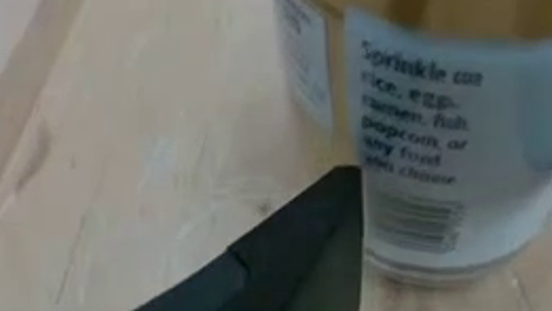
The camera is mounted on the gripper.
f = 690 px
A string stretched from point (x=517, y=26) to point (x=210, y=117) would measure 11.7 centimetres.
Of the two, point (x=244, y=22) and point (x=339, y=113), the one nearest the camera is point (x=339, y=113).
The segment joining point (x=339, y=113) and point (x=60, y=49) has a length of 12.2 centimetres.
